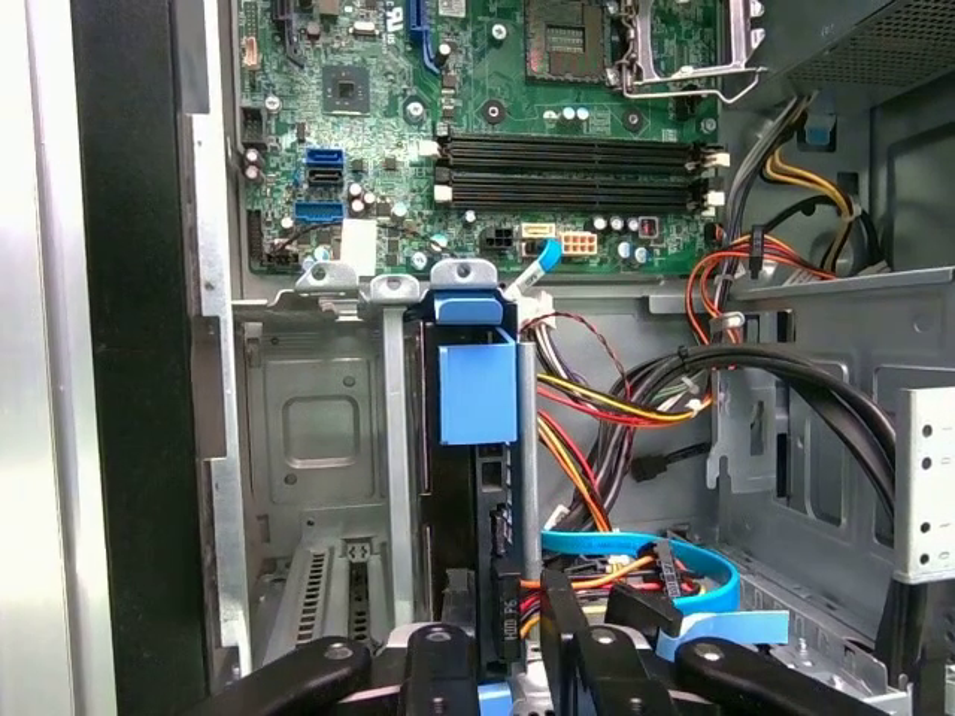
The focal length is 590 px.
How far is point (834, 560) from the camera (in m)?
0.248
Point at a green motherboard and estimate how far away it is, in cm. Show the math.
Pixel: (376, 100)
Edges: (240, 137), (715, 137)
Size in pixels = 715 - 240 = 475 px
Actual size ≈ 24.1 cm
Distance from the camera = focal length · actual size / size in pixels = 590 · 24.1 / 475 = 29.9 cm
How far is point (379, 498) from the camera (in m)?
0.303
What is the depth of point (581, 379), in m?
0.316
